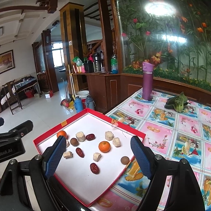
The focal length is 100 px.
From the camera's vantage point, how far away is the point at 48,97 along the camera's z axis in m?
2.912

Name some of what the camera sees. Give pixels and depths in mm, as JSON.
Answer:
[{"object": "shallow red box", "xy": [83, 183], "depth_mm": 173}, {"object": "purple bottle", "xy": [147, 82], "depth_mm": 531}, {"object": "table", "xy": [180, 130], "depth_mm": 310}, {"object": "leafy green vegetable", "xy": [176, 102], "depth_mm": 398}]

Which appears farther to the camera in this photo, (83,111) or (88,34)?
(88,34)

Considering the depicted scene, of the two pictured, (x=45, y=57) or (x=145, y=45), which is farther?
(x=45, y=57)

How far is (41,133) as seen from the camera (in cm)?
139.9

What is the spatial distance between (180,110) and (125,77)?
1169mm

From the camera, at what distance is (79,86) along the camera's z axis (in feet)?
7.062

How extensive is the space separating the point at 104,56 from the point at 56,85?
8.491ft

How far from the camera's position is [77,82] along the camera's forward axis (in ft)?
6.803

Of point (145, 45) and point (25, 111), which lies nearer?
point (145, 45)

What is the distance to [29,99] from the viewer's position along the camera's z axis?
299.3 cm

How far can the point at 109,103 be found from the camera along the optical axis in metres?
1.727

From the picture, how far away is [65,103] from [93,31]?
4300 millimetres

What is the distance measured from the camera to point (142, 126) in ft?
1.184

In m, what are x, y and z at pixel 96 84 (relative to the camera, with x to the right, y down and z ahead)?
(-0.151, -0.364, 1.675)

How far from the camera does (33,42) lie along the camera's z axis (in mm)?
2973

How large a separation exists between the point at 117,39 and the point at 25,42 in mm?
4609

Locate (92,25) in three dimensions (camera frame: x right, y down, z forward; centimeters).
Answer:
(-50.2, -353.1, 330.9)
